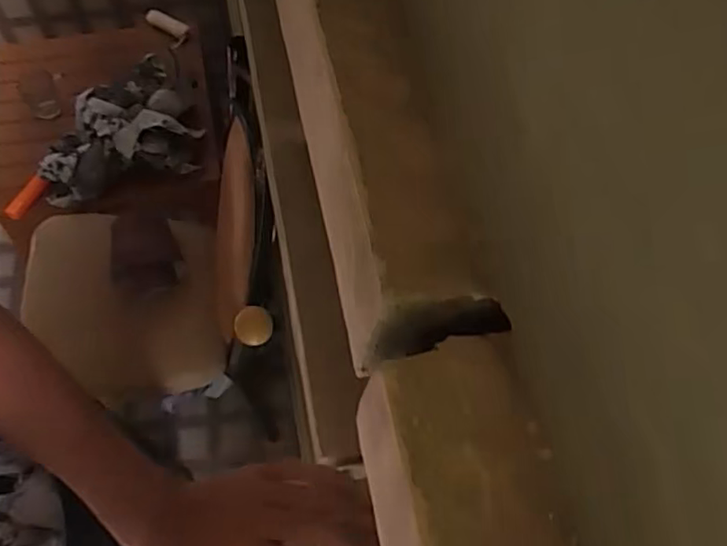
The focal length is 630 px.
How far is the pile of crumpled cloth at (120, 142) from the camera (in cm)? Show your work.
Edge pixels: (37, 169), (197, 115)
Physical size ≈ 33.6 cm
Apparent size = sqrt((197 - 37)^2 + (169 - 115)^2) = 169 px
Depth = focal length * physical size / apparent size = 630 * 33.6 / 169 = 125.3 cm
